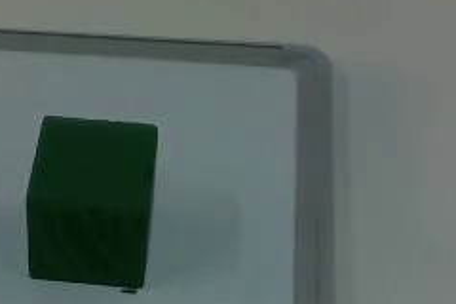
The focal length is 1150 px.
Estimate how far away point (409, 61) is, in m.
0.586
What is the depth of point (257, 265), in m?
0.493
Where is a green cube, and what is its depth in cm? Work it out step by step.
Location: (95, 168)
Opposite edges: (81, 281), (97, 120)
Span in the image = √((97 − 81)² + (281 − 120)²) = 162 px
Actual span ≈ 6.7 cm
Depth = focal length × actual span / span in the image = 1150 × 6.7 / 162 = 47.6 cm
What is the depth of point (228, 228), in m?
0.508
